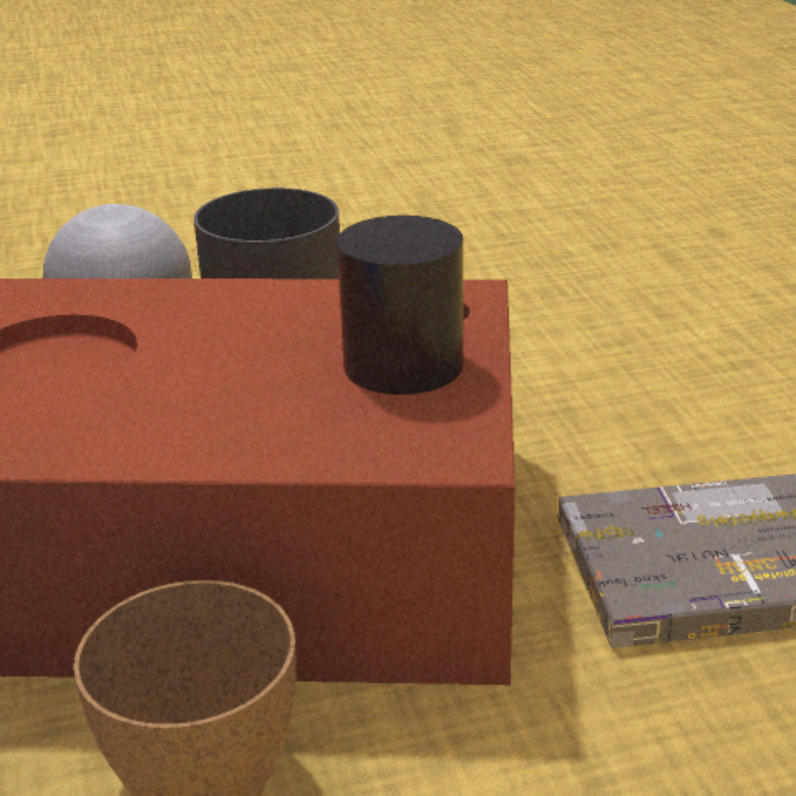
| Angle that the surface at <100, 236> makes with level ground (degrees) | 32 deg |
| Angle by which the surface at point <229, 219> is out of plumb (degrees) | 0 deg |
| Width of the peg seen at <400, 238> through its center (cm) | 3.3 cm |
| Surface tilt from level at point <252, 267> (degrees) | 90 deg |
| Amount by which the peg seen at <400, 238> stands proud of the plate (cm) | 3.8 cm |
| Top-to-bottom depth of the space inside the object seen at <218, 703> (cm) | 3.7 cm |
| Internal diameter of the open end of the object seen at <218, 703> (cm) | 4.7 cm |
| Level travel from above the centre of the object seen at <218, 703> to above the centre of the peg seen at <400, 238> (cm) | 10.3 cm |
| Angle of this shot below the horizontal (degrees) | 30 deg |
